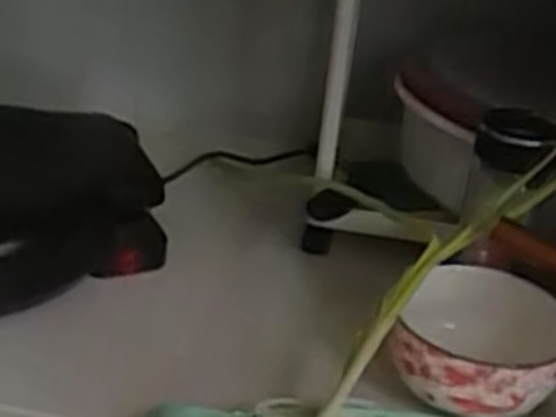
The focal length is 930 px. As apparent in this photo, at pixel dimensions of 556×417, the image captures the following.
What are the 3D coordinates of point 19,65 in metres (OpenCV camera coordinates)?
(-0.287, -0.159, 1.020)

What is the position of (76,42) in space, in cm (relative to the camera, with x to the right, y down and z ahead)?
(-21.1, -17.5, 96.4)

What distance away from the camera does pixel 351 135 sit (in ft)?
3.188

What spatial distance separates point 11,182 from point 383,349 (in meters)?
0.311

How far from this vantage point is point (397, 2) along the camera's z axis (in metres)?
0.777

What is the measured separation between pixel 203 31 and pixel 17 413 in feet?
1.345

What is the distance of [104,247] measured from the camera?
72.1cm

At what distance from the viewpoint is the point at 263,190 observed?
32.63 inches

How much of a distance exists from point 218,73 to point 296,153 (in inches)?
4.92

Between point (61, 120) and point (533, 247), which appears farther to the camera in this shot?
point (61, 120)

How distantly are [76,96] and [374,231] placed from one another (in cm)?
40.3

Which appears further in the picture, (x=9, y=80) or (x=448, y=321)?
(x=9, y=80)

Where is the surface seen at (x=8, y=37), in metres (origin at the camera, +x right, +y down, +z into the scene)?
(-0.295, -0.187, 1.000)

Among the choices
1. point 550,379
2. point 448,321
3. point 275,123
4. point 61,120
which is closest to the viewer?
point 550,379

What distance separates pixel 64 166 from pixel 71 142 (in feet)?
0.145

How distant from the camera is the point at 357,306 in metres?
0.829

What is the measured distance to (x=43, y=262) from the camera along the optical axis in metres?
0.686

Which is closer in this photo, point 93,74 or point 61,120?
point 61,120

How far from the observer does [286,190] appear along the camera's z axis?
804 millimetres

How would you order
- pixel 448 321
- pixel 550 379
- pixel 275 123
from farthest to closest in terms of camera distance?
pixel 275 123, pixel 448 321, pixel 550 379

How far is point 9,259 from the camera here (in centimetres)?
67.7

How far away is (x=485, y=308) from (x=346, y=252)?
0.154 m

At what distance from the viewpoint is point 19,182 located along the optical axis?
713 mm
